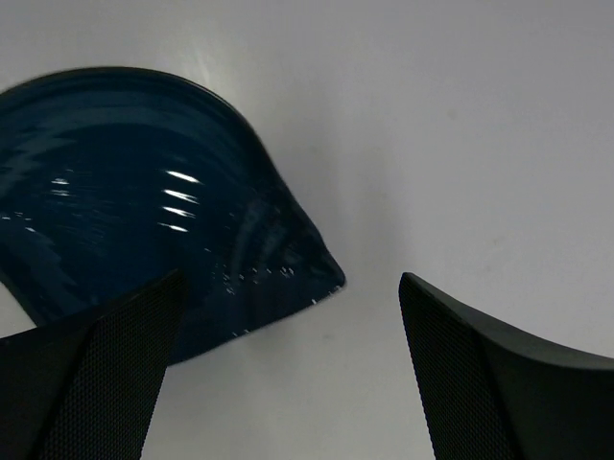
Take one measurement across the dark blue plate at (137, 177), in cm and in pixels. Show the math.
Actual size ≈ 17.0 cm
Opposite edges: (82, 70), (204, 351)
Apparent size = √((204 - 82)² + (351 - 70)²) = 306 px
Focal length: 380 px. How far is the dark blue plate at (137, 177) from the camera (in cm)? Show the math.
Distance = focal length · actual size / apparent size = 380 · 17.0 / 306 = 21.1 cm
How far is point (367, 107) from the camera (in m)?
0.256
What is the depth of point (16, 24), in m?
0.183
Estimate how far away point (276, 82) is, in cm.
23.2
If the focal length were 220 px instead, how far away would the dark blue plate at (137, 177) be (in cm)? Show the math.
Distance = focal length · actual size / apparent size = 220 · 17.0 / 306 = 12.2 cm
